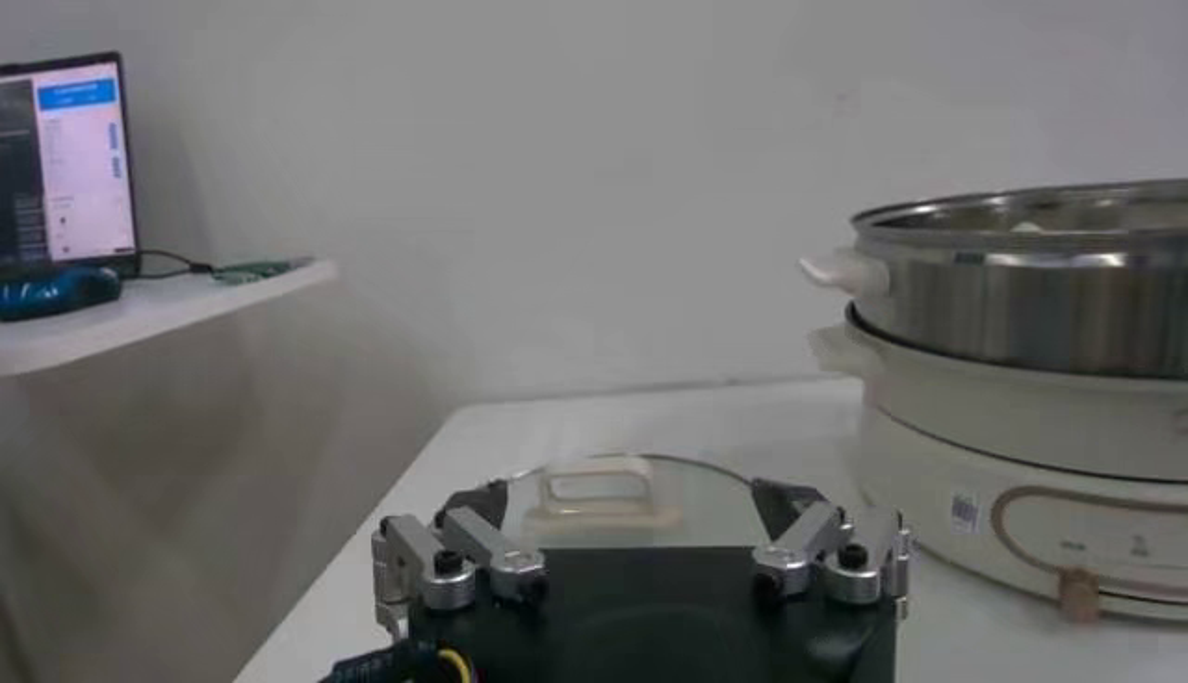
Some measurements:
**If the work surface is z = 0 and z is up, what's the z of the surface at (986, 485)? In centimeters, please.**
About 7.5 centimetres

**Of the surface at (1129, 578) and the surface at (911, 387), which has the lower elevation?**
The surface at (1129, 578)

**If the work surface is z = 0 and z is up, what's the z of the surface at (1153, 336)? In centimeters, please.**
About 17.2 centimetres

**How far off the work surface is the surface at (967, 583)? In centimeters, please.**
About 0.0 centimetres

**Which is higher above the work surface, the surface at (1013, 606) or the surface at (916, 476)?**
The surface at (916, 476)

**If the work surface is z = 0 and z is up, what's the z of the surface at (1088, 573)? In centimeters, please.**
About 4.0 centimetres

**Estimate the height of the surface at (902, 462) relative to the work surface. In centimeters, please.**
About 6.6 centimetres

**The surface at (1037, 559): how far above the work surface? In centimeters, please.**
About 3.9 centimetres

